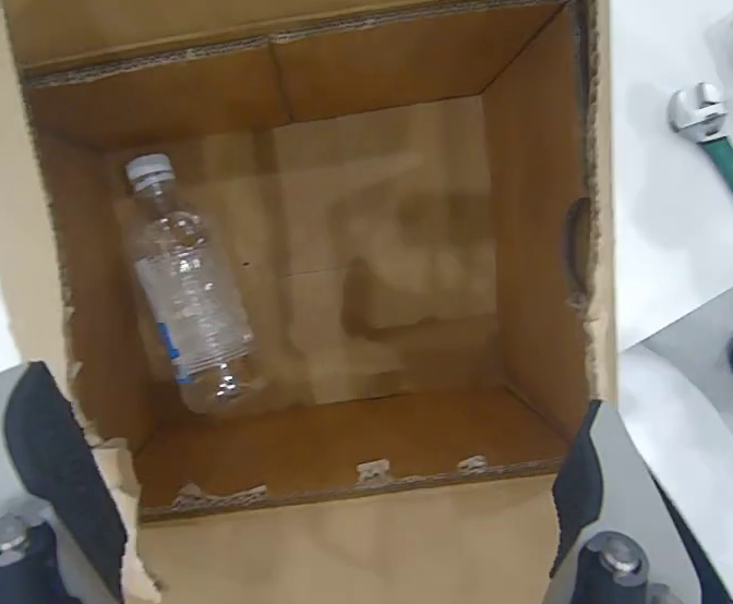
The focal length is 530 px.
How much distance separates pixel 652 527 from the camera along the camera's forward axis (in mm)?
91

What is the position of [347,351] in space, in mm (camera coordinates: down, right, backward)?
(37, -14, -392)

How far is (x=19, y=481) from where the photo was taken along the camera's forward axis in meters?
0.075

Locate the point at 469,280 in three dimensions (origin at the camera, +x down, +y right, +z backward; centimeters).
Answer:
(-1.5, 7.5, -39.5)

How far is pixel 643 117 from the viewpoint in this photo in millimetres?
431

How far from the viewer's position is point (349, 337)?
39.2 cm

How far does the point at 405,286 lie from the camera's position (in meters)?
0.393

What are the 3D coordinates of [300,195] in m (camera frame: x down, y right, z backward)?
(-0.075, -0.047, -0.384)

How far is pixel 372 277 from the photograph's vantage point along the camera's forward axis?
0.391 m

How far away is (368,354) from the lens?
0.393m

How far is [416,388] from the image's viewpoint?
1.298 feet

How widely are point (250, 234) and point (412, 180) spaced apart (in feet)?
0.401

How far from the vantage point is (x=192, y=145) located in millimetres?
377

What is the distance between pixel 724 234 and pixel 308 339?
1.140ft

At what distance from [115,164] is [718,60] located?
0.455 m
